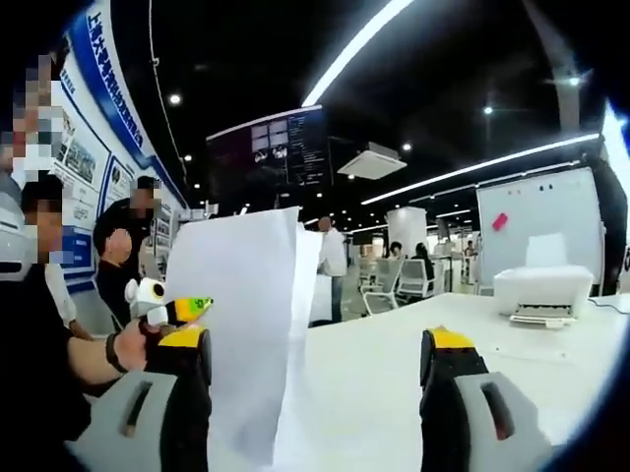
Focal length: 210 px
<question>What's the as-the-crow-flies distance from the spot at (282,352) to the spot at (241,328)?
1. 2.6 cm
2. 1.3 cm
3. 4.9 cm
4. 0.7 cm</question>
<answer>3. 4.9 cm</answer>
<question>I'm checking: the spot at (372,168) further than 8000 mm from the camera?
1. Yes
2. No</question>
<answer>2. No</answer>
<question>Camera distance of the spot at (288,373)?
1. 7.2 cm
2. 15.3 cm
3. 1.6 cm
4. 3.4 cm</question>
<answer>2. 15.3 cm</answer>
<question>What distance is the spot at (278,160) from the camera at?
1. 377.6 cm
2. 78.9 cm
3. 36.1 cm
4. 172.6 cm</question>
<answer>2. 78.9 cm</answer>
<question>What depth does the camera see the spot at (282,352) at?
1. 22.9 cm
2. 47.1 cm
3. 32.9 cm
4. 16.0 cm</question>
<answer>4. 16.0 cm</answer>
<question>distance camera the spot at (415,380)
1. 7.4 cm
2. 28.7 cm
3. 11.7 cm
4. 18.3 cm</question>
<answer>2. 28.7 cm</answer>
